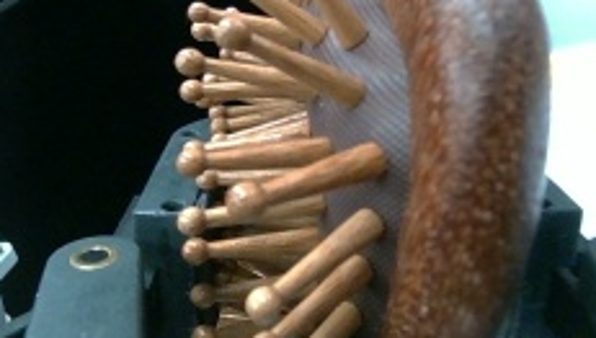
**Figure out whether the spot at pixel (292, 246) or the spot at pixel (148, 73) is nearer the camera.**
The spot at pixel (292, 246).

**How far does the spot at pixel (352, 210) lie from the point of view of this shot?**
About 7.7 cm.

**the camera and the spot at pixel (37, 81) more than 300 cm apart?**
No.

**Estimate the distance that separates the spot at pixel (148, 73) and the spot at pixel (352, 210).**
About 125.2 cm.

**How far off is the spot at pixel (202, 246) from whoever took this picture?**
About 8.0 cm.

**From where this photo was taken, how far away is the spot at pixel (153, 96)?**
About 126.9 cm.

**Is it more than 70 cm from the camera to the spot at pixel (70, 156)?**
Yes.

